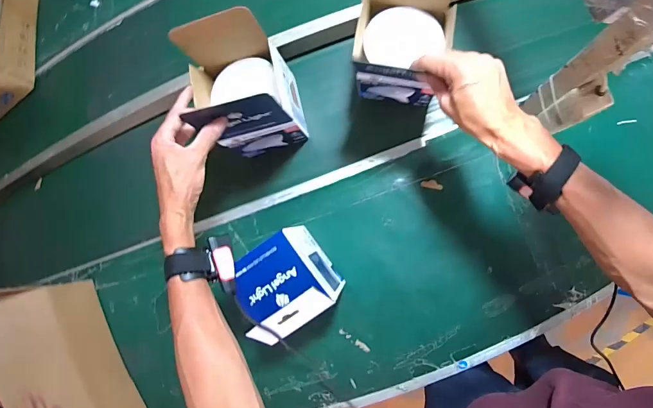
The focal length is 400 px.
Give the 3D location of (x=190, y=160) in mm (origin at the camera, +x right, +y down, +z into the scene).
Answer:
(-160, -45, 441)

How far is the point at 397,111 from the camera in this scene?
65.2 centimetres

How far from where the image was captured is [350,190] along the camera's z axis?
67.0 centimetres

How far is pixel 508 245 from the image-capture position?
0.632 meters

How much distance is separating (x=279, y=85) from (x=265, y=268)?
0.265 m

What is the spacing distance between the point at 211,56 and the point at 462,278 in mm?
527

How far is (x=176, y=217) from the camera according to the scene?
16.84 inches

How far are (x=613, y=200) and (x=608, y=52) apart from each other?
5.60 inches

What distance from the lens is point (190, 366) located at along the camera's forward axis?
368 millimetres

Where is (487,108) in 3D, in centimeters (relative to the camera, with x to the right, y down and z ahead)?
(15.8, -9.3, 35.7)

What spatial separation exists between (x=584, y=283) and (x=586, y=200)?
0.397 m

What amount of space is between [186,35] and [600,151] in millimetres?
725

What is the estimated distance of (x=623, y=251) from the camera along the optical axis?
0.295 m

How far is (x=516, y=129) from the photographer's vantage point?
34.9cm

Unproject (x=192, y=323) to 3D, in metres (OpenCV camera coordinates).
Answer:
(-0.144, 0.129, 0.388)

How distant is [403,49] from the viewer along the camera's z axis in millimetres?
545

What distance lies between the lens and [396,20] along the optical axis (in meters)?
0.531

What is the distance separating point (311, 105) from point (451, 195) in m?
0.291
